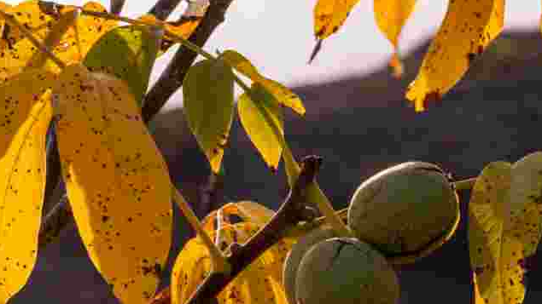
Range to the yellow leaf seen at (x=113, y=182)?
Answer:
Looks like 65.7 cm.
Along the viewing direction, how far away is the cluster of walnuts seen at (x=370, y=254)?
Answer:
Maybe 73.4 cm.
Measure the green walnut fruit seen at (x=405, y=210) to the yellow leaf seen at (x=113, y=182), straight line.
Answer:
Best guess: 14.4 cm.
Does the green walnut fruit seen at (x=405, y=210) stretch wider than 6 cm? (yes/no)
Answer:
No
